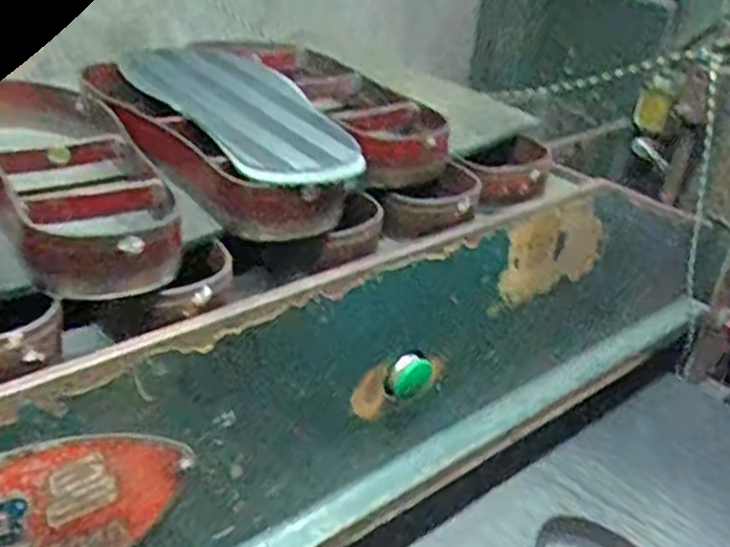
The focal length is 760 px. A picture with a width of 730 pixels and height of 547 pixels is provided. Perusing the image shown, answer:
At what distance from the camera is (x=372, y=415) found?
1.957 ft

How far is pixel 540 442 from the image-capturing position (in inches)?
31.22

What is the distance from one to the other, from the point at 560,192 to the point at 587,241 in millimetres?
64

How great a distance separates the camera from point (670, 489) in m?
0.79

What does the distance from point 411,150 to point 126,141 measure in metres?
0.20

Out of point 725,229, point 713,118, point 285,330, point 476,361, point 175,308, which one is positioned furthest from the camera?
point 725,229

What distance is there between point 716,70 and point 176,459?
0.66 m

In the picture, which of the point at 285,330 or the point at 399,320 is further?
the point at 399,320

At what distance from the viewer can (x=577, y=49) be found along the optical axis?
930 millimetres

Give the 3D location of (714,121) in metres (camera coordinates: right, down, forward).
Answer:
(0.364, -0.158, 0.793)

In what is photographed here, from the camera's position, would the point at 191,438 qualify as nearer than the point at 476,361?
Yes

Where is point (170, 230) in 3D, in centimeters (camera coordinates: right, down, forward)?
(-11.2, -2.5, 44.3)

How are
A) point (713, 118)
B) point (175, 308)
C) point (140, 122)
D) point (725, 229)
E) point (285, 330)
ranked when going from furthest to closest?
point (725, 229)
point (713, 118)
point (140, 122)
point (285, 330)
point (175, 308)

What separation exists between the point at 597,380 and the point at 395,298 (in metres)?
0.37

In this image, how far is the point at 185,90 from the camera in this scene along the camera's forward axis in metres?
0.59

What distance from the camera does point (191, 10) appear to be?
5.137 feet

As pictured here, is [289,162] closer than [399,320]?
Yes

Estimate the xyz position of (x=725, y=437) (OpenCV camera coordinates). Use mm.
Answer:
(405, 184, 852)

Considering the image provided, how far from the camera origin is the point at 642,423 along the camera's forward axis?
850mm

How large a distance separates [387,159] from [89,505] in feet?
1.03

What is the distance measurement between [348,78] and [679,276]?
17.31 inches

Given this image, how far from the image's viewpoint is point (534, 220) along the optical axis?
0.64 m

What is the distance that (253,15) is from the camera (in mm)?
1598
